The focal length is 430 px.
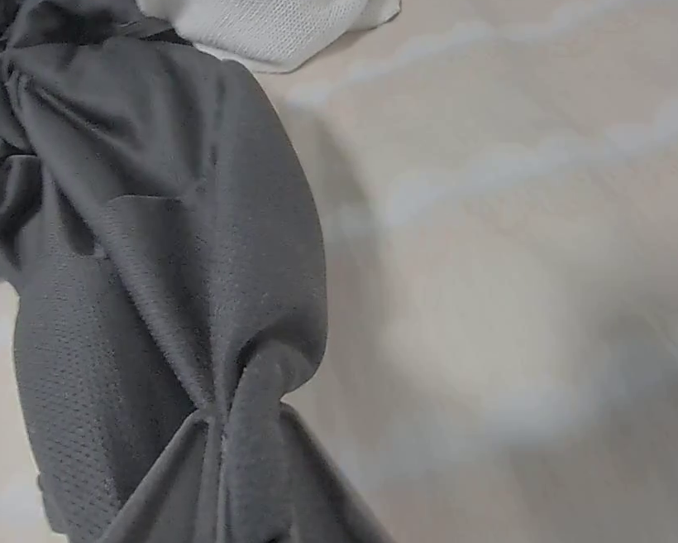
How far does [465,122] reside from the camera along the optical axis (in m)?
0.163

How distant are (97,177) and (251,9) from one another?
11.3 cm

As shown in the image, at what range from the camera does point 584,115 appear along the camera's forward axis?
0.153 m

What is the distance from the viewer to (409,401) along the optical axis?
0.123 meters

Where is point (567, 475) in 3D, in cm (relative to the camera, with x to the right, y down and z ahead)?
(6.0, 5.3, 10.6)

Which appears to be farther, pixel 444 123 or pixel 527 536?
pixel 444 123

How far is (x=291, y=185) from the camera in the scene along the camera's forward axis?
4.45 inches

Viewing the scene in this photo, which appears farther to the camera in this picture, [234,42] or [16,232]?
[234,42]

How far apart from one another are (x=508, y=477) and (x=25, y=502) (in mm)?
158

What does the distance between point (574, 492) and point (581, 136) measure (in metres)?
0.117

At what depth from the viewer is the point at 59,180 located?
13.6 centimetres

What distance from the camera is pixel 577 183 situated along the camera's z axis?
0.141m

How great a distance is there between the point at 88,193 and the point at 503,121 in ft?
0.516

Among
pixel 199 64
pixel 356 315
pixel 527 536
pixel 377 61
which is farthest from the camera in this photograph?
pixel 377 61

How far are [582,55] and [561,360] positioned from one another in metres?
0.132

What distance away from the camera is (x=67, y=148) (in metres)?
0.143

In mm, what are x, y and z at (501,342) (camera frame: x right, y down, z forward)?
(47, 21, 125)

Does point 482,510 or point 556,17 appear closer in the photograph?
point 482,510

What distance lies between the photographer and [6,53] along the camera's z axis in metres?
0.187

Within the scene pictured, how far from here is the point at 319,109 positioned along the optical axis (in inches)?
7.23

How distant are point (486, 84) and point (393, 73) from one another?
4.2 cm

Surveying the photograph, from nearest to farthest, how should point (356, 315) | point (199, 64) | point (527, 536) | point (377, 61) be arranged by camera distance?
point (527, 536), point (356, 315), point (199, 64), point (377, 61)

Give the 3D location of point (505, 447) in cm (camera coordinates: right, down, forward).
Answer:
(4.5, 4.7, 11.2)
